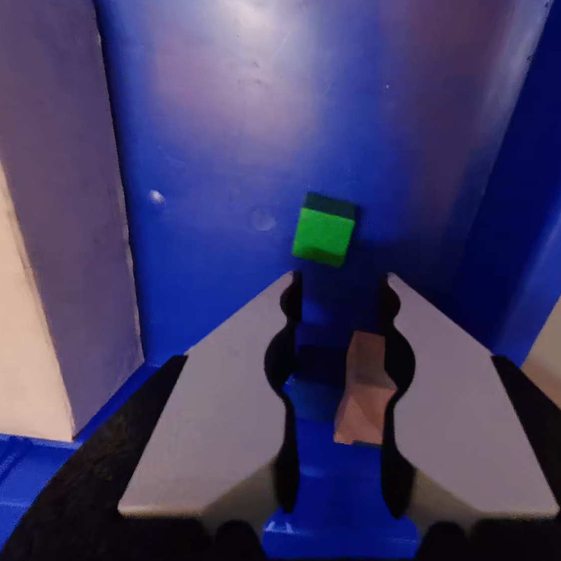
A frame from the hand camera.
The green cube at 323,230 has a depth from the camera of 154 millimeters.
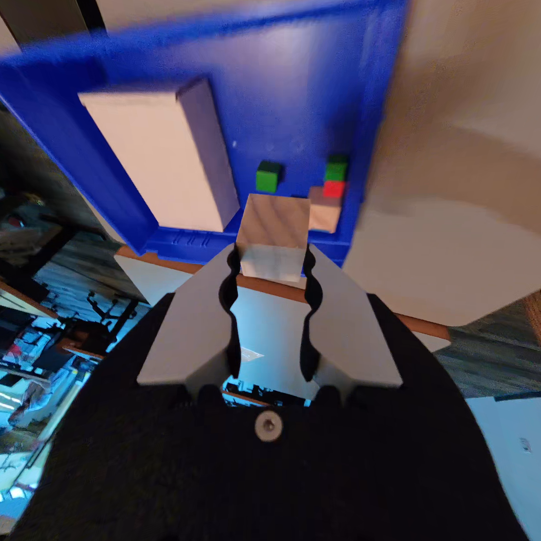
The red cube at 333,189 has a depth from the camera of 261 millimeters.
